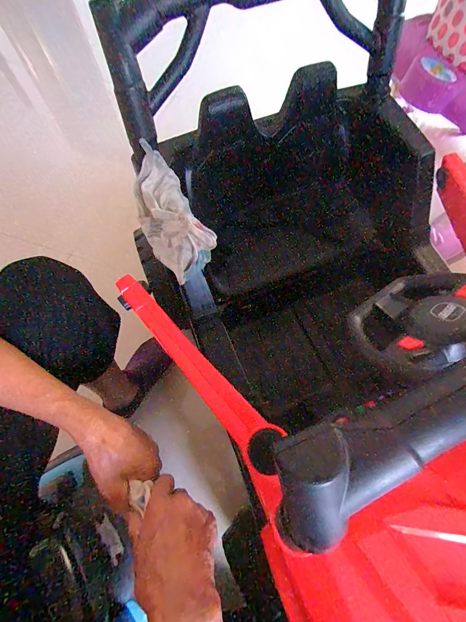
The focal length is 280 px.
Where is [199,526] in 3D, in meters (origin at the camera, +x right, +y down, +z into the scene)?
(-0.033, 0.210, 0.277)

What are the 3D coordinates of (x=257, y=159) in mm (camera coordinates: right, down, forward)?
(44, -274, 513)

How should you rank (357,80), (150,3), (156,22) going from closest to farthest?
(150,3) < (156,22) < (357,80)

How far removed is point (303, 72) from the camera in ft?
1.467

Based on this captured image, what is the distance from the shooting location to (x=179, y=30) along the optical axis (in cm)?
36.6

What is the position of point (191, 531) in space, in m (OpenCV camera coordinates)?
(-0.039, 0.208, 0.268)

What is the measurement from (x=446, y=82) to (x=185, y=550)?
0.851 meters

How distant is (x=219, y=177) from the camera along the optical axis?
0.514 meters

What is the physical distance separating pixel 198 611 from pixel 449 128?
4.891 feet

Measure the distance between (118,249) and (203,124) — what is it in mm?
324

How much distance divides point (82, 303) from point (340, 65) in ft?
1.963

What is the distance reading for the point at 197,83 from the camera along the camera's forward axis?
1.365 feet

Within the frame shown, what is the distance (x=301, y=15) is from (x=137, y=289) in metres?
0.467

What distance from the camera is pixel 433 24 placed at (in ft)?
1.957

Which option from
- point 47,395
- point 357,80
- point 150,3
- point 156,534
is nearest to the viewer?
point 156,534

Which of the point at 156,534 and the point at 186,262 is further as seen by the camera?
the point at 186,262

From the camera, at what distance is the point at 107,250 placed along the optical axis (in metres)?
0.629

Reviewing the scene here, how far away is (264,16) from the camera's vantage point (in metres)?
0.387

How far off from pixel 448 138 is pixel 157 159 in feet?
3.954

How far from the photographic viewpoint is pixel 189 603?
225 millimetres

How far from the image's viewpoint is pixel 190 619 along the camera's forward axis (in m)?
0.218

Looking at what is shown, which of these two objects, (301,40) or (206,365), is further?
(301,40)
